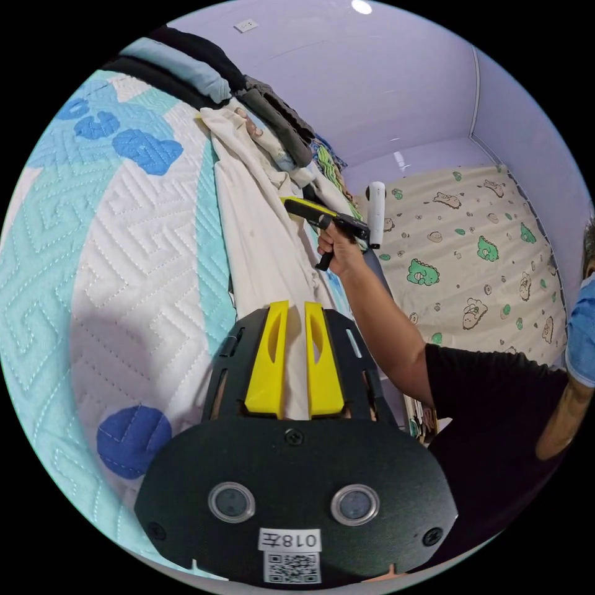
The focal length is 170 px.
> Give me the depth of the point at (357, 155). Use millimetres. Digits only.
1242
> Give me the depth of the point at (433, 310). Use millimetres. Digits only.
1022
> Give me the depth of the point at (331, 412). Use millimetres. Digits only.
60
